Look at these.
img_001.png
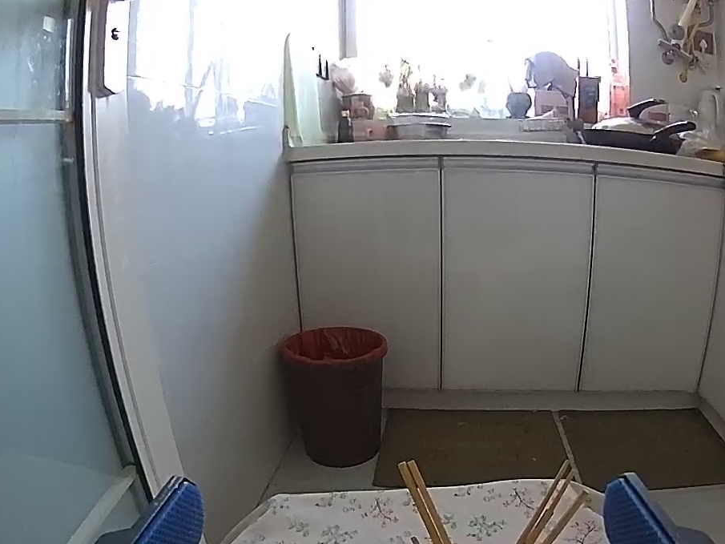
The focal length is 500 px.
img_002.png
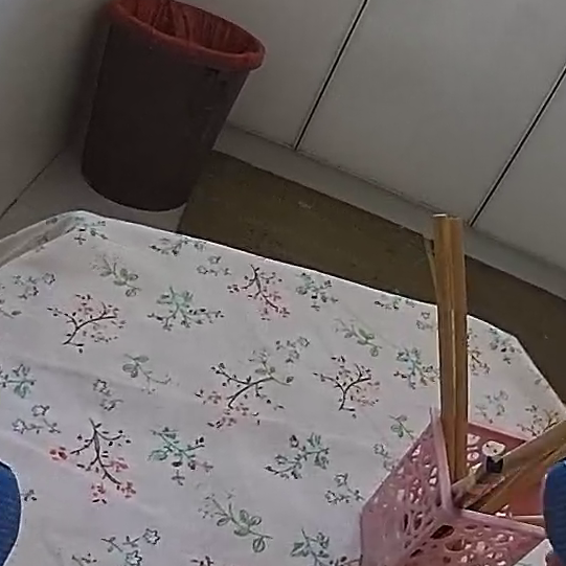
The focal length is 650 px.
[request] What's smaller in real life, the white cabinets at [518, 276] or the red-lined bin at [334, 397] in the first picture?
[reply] The red-lined bin
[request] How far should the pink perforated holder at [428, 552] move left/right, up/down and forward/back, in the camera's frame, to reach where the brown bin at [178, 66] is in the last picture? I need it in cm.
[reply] 23.2 centimetres to the left, 45.9 centimetres up and 55.4 centimetres forward
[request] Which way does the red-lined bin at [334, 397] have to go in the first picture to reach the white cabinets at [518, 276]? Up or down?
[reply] Up
